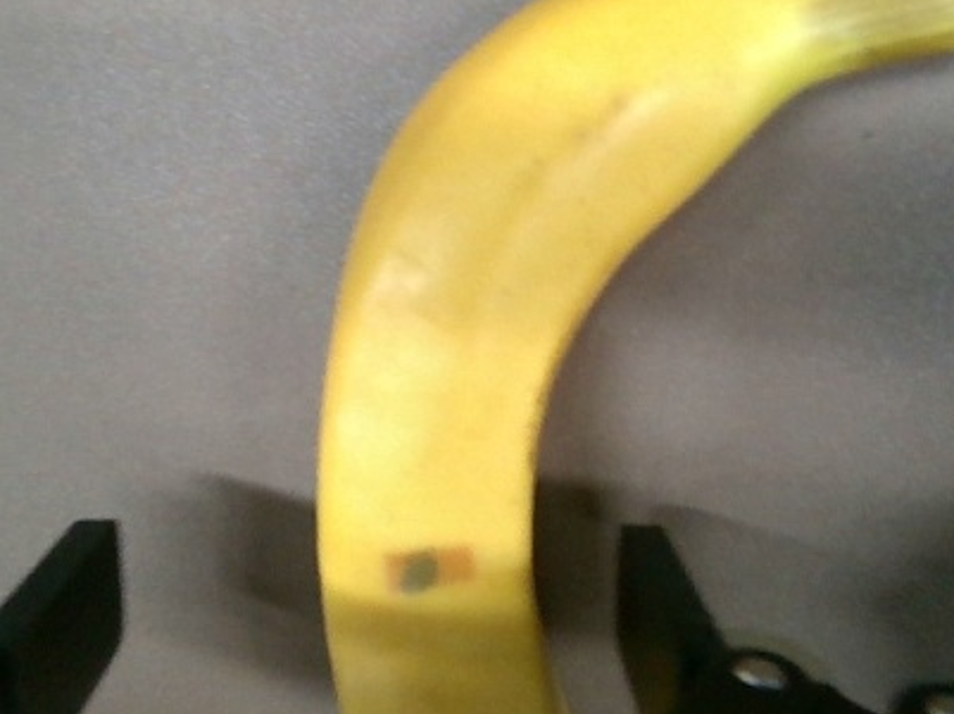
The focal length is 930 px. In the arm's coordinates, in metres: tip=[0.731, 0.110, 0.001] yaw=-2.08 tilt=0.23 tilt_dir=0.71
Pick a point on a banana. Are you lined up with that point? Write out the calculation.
Banana: pixel (557, 141)
Where the gripper would land: (368, 582)
Gap right in the image: about 0.037 m
Gap up in the image: about 0.075 m
Image right, in the arm's axes = (cos(yaw), sin(yaw)) = (cos(-2.08), sin(-2.08)) = (-0.487, -0.873)
Image up, in the arm's axes = (-sin(yaw), cos(yaw)) = (0.873, -0.487)
Move = gap right * image right + gap up * image up = 0.037 * (-0.487, -0.873) + 0.075 * (0.873, -0.487) = (0.047, -0.069) m
Target = tip + move = (0.731, 0.110) + (0.047, -0.069) = (0.778, 0.041) m
Distance to move = sqrt(0.047^2 + (-0.069)^2) = 0.083 m
Lined up (within 0.02 m)? 0.083 >= 0.02, so no
